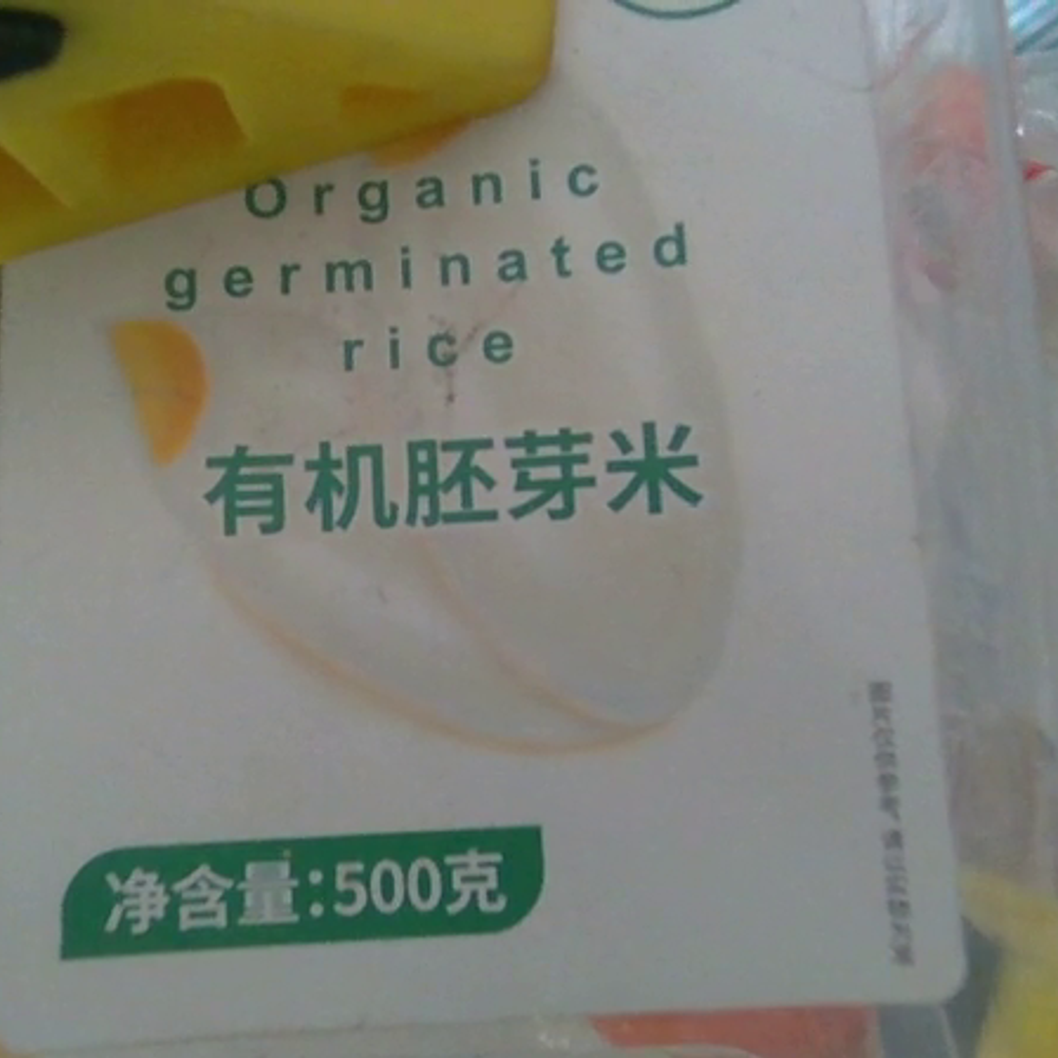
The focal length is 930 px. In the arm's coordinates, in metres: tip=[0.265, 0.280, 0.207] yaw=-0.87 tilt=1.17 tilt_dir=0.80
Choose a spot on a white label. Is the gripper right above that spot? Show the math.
White label: pixel (464, 650)
Going straight down, the gripper lands at: (459, 920)
Gap right in the picture ≈ 0.009 m
Gap up in the picture ≈ 0.007 m
Picture right, in the arm's axes = (cos(yaw), sin(yaw)) = (cos(-0.87), sin(-0.87)) = (0.645, -0.764)
Picture up, in the arm's axes = (-sin(yaw), cos(yaw)) = (0.764, 0.645)
Move = gap right * picture right + gap up * picture up = 0.009 * (0.645, -0.764) + 0.007 * (0.764, 0.645) = (0.011, -0.002) m
New position = tip + move = (0.265, 0.280) + (0.011, -0.002) = (0.276, 0.278) m
Distance to move = sqrt(0.011^2 + (-0.002)^2) = 0.011 m
Lined up (within 0.02 m)? 0.011 < 0.02, so yes
